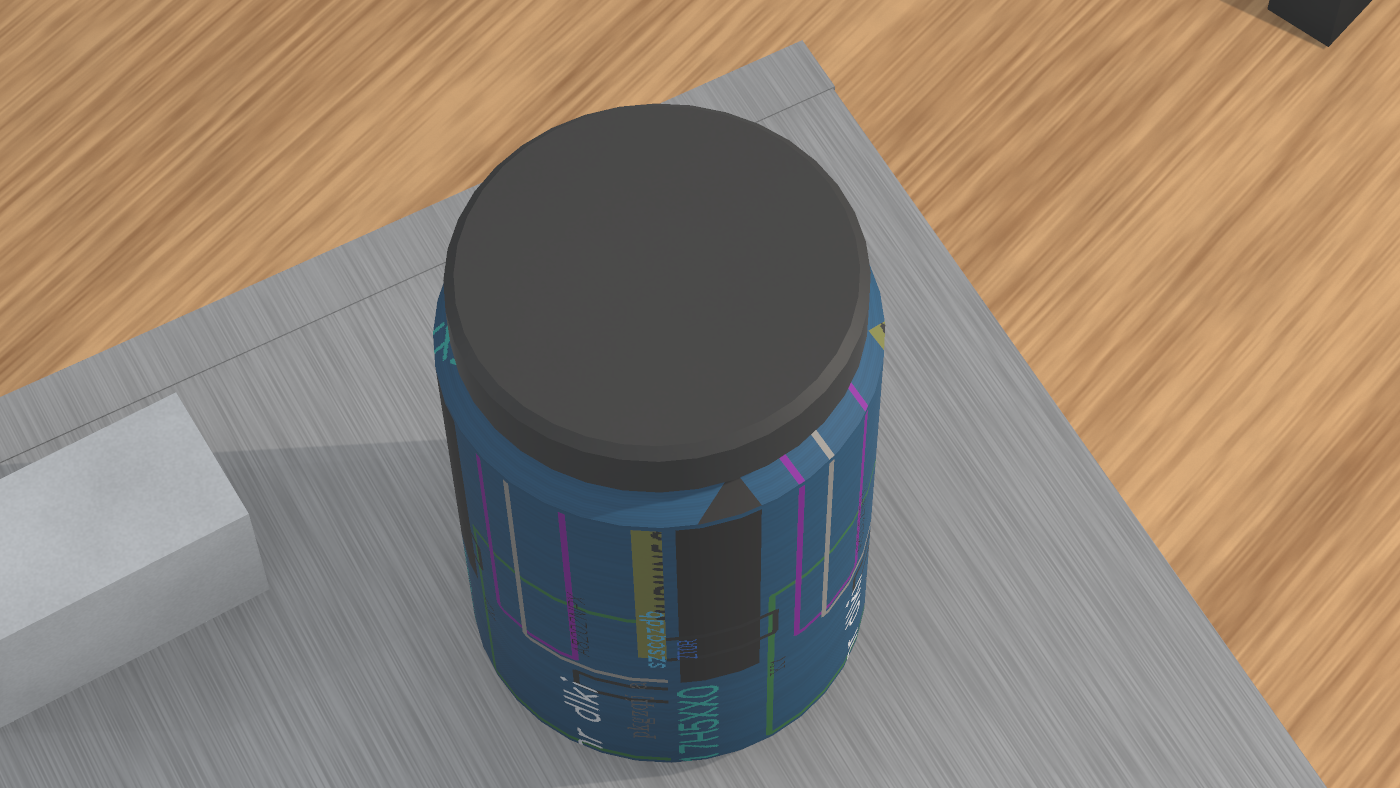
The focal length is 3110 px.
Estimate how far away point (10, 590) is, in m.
0.637
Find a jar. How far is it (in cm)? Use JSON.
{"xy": [662, 427], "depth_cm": 54.6}
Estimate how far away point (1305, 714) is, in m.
1.766
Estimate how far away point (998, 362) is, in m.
0.703
